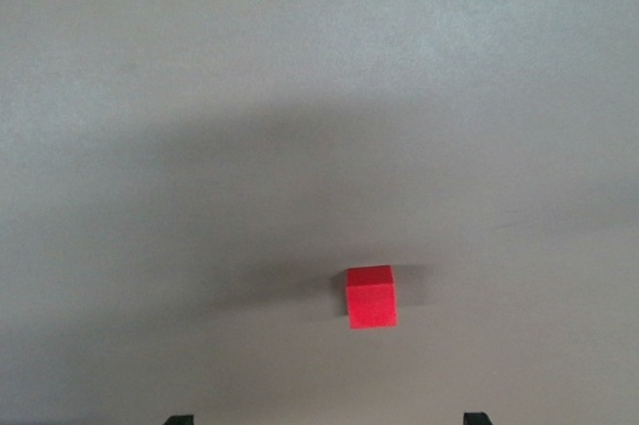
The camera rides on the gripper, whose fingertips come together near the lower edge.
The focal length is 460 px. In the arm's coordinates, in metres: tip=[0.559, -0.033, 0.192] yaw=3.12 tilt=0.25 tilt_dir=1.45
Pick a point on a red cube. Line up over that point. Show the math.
Red cube: at (371, 295)
Spot straight below the gripper: (349, 240)
Offset right in the image ~ 0.017 m
Offset up in the image ~ -0.032 m
Image right, in the arm's axes = (cos(yaw), sin(yaw)) = (cos(3.12), sin(3.12)) = (-1.000, 0.022)
Image up, in the arm's axes = (-sin(yaw), cos(yaw)) = (-0.022, -1.000)
Move = offset right * image right + offset up * image up = 0.017 * (-1.000, 0.022) + (-0.032) * (-0.022, -1.000) = (-0.016, 0.032) m
New position = tip + move = (0.559, -0.033) + (-0.016, 0.032) = (0.543, -0.001) m
Distance to move = sqrt((-0.016)**2 + 0.032**2) = 0.036 m
Lined up already (within 0.02 m)? 0.036 >= 0.02, so no
